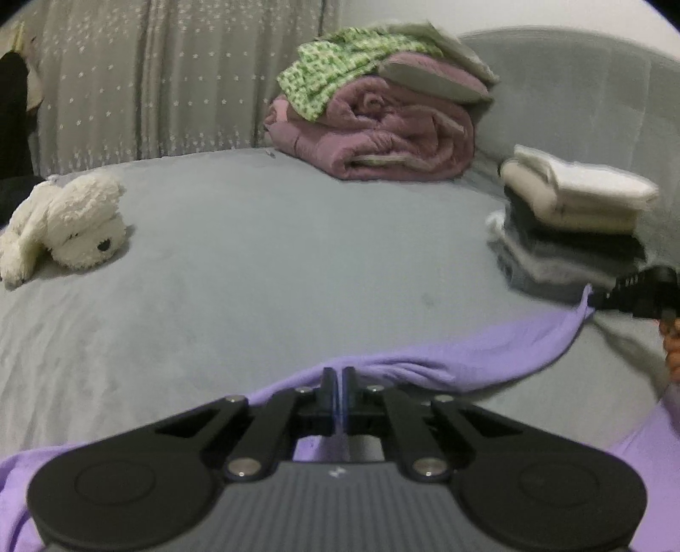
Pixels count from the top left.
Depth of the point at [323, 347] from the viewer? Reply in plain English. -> The point at [323, 347] has a depth from the camera of 25.5 cm.
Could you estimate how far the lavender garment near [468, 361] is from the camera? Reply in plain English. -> The camera's distance to the lavender garment near [468, 361] comes out to 22.8 cm.
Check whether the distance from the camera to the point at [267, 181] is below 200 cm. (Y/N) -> Y
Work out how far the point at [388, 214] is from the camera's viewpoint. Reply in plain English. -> Seen from the camera, the point at [388, 214] lies at a depth of 57.3 cm.
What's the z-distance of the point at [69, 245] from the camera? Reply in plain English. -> Looking through the camera, the point at [69, 245] is about 29.5 cm away.
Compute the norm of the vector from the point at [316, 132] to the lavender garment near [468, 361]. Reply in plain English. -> The direct distance between the point at [316, 132] and the lavender garment near [468, 361] works out to 83.9 cm.
